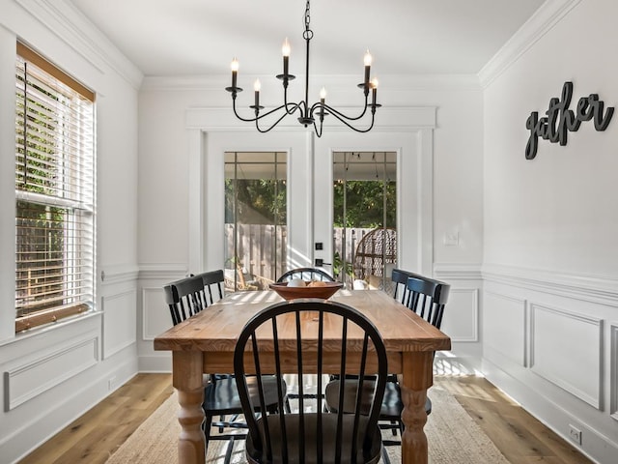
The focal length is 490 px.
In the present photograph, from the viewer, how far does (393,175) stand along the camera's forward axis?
423 cm

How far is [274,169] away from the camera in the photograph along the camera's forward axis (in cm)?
423

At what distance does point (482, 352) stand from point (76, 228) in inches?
129

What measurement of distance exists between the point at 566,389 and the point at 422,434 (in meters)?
1.40

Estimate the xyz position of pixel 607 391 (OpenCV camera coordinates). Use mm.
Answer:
(1448, 770, 2355)

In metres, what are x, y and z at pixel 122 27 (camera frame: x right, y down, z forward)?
(-1.23, -1.35, 3.21)

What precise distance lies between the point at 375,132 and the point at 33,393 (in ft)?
10.2

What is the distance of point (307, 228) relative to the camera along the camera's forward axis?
13.7 ft

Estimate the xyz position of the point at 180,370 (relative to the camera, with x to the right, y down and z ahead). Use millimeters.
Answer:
(-463, 498, 1745)

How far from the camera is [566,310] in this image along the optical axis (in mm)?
2730

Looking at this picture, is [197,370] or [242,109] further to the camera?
[242,109]

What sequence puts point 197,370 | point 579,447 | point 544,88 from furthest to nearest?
1. point 544,88
2. point 579,447
3. point 197,370

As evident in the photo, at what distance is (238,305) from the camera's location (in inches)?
99.8

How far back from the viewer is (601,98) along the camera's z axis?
2.42 metres

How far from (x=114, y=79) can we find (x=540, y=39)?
2993 millimetres

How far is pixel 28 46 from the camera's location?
2588mm

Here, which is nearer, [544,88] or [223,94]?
[544,88]

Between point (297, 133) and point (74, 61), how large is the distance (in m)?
1.80

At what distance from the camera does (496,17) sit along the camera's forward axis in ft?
10.1

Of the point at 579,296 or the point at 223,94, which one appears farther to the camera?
the point at 223,94

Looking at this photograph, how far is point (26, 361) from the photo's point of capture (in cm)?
252

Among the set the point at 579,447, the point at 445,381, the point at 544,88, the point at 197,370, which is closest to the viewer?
the point at 197,370

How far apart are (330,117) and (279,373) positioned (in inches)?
118
